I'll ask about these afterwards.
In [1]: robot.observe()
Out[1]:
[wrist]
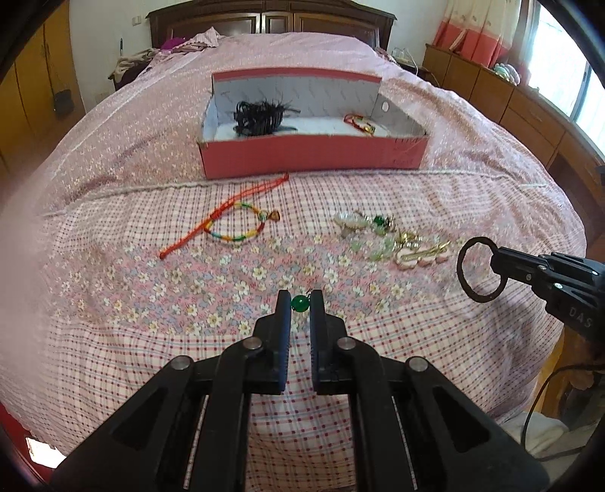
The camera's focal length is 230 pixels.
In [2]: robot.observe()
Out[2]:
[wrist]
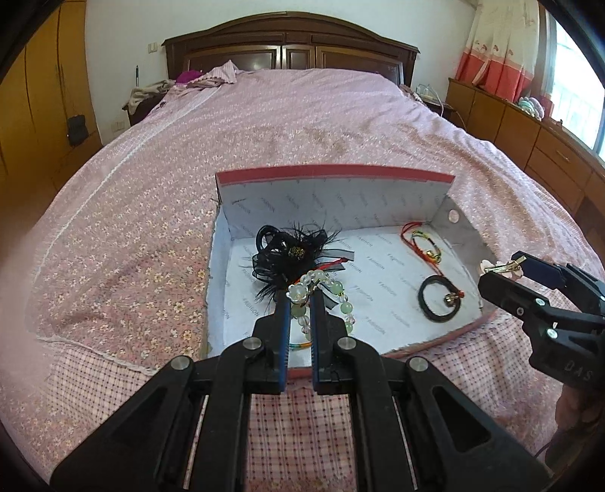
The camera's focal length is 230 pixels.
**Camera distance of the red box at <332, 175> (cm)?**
The depth is 22.2 cm.

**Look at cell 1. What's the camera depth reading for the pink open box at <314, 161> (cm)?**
Looks like 23.7 cm.

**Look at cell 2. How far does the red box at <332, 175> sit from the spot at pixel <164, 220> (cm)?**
Looks like 22.1 cm.

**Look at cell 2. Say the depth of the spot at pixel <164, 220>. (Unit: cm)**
Estimated at 27.3 cm.

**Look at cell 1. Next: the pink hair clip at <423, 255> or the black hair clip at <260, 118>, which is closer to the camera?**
The pink hair clip is nearer the lens.

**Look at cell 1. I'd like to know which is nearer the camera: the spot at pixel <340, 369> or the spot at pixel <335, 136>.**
Closer: the spot at pixel <340, 369>

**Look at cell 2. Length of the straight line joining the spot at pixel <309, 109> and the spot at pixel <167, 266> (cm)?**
About 68.7 cm, straight-line.

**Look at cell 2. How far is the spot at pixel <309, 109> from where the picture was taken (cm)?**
The camera is 69.0 cm from the spot at pixel <309, 109>.

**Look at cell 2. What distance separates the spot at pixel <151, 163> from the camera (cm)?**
The depth is 40.4 cm.

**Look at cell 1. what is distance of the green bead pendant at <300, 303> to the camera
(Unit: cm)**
Its depth is about 12.1 cm.

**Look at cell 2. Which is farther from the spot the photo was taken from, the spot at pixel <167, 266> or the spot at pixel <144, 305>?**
The spot at pixel <167, 266>, I'd say.

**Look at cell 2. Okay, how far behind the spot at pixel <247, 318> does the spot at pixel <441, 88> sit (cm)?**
About 140.2 cm.

